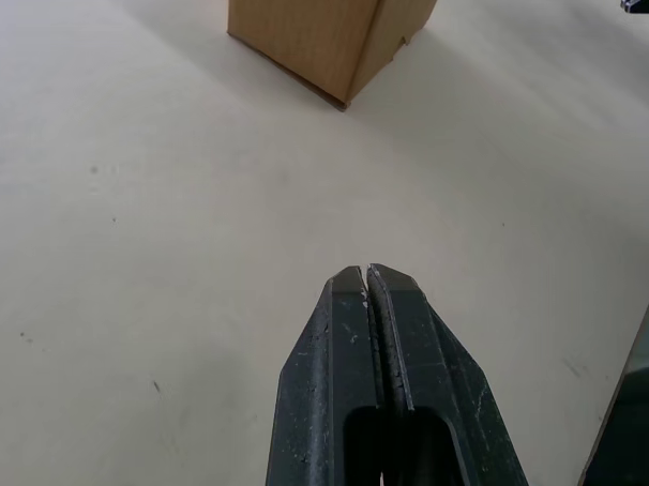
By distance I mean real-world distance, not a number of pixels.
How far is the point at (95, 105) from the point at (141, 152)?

Approximately 30 millimetres.

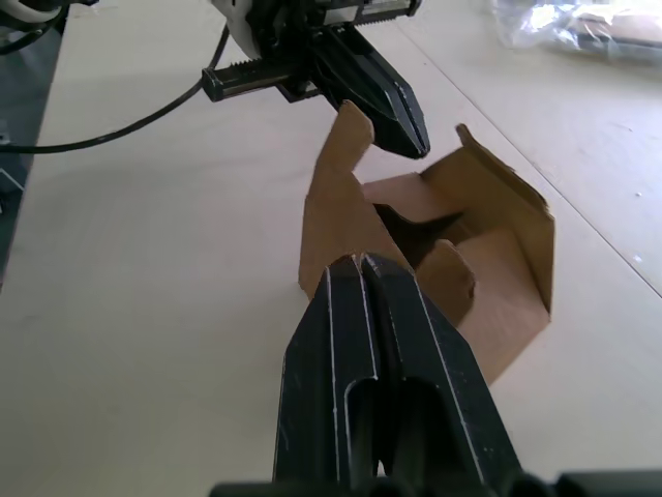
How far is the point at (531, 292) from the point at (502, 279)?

Approximately 16 millimetres.

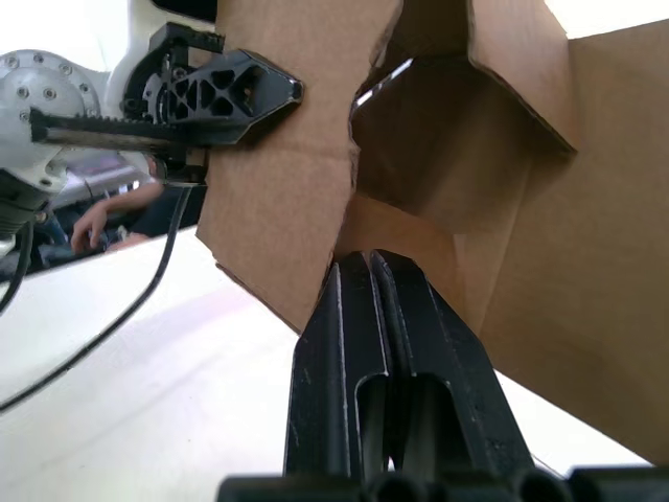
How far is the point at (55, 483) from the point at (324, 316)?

Approximately 337 millimetres.

